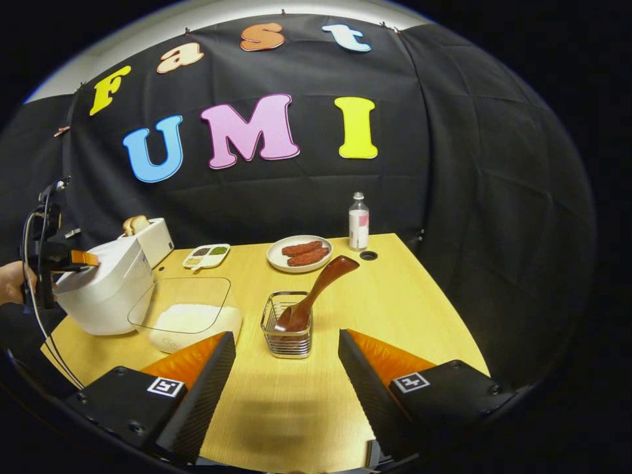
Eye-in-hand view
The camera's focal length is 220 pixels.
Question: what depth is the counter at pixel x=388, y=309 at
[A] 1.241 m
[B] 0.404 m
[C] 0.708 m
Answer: B

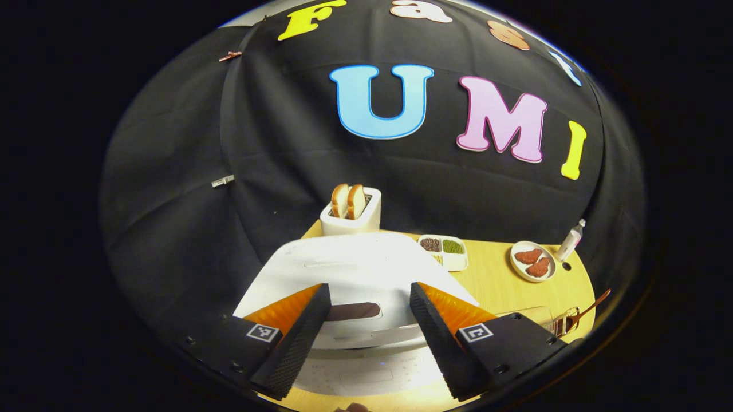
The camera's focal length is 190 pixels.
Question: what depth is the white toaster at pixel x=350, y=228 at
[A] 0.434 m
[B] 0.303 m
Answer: A

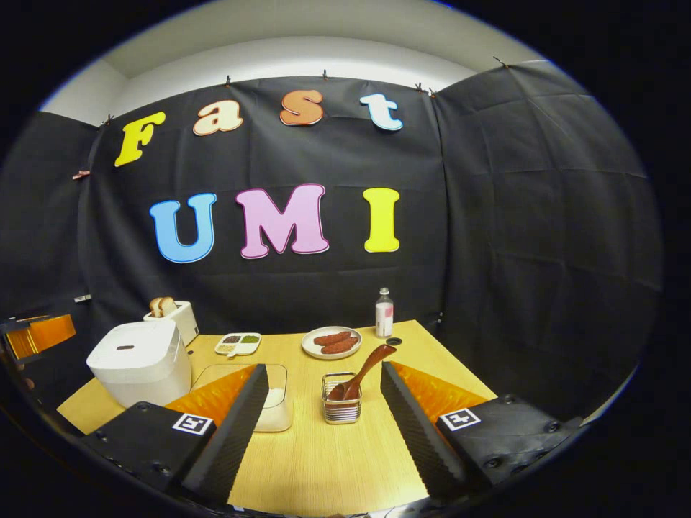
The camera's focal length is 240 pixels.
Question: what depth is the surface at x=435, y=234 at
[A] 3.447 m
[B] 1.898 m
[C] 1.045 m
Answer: C

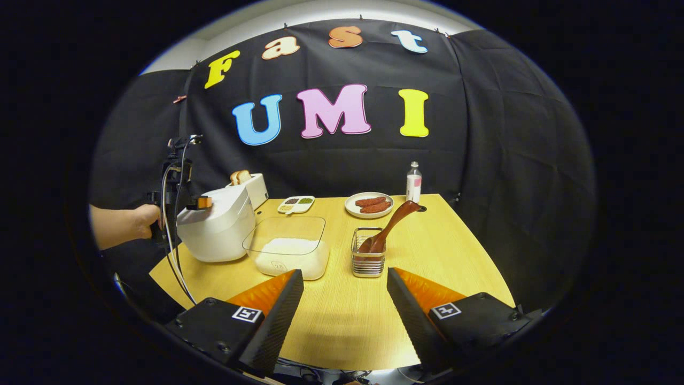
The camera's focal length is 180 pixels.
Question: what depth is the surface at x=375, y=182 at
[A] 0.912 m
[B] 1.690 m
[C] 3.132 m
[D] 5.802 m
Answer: A

